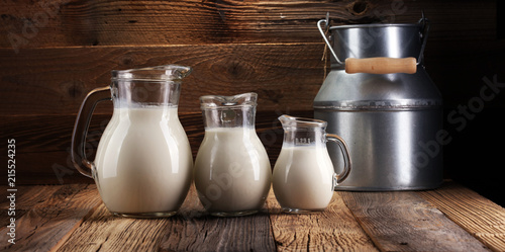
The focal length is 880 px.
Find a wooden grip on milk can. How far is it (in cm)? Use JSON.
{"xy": [381, 65], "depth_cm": 138.7}
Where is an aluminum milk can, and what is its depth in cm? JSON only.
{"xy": [383, 106], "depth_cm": 140.4}
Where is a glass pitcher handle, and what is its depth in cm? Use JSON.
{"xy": [83, 130], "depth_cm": 123.0}
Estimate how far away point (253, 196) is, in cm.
120.5
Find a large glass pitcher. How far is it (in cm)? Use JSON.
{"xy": [138, 144], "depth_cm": 118.1}
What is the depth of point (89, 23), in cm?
160.1
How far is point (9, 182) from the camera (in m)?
1.617
